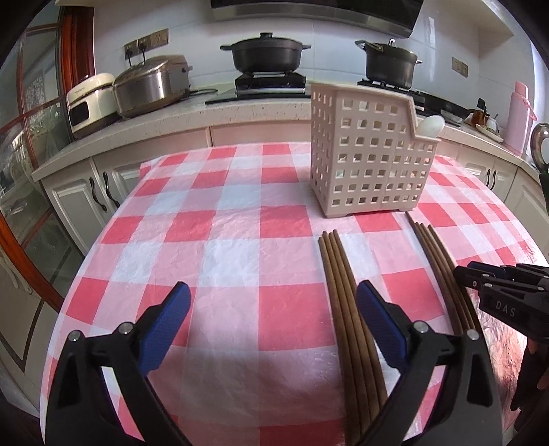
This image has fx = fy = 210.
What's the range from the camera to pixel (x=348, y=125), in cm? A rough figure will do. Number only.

17

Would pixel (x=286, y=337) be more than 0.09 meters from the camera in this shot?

Yes.

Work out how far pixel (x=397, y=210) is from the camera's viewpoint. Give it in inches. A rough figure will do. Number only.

10

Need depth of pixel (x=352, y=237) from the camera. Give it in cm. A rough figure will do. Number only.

22

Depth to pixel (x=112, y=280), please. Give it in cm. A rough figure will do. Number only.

18

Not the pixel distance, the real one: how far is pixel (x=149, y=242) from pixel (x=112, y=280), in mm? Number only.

65

